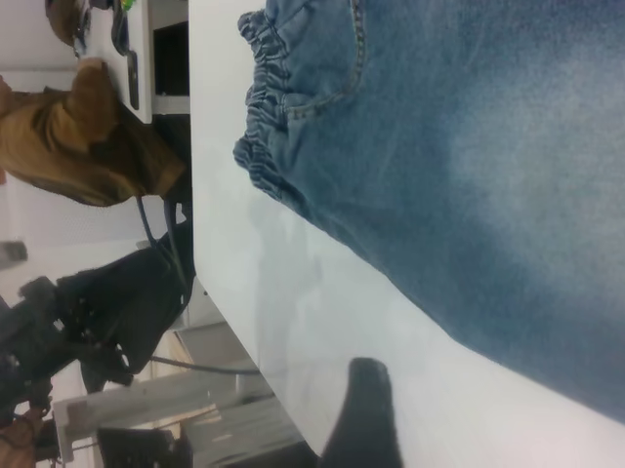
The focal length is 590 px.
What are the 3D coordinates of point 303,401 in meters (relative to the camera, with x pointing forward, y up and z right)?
(0.563, -0.154, -0.004)

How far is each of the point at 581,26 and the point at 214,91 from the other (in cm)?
50.5

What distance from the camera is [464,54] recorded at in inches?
11.26

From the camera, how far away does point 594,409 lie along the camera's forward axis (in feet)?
0.813

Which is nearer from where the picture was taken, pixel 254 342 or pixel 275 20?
pixel 275 20

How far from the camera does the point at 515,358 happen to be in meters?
0.280

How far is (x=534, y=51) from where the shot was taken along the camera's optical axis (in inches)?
9.81

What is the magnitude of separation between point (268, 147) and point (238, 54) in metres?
0.179

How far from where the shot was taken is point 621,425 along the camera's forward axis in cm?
24.4

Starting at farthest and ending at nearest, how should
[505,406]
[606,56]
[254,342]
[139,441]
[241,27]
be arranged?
1. [139,441]
2. [254,342]
3. [241,27]
4. [505,406]
5. [606,56]

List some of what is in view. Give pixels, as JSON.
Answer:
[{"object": "brown jacket", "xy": [83, 136]}]

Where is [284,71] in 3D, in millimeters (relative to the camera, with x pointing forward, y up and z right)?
(432, 122, -17)

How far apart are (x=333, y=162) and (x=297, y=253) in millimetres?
149

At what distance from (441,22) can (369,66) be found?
0.067 metres

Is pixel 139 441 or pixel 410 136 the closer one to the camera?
pixel 410 136

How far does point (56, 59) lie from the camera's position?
2324 millimetres

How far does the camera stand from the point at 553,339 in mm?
256

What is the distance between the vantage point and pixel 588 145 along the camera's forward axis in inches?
9.13
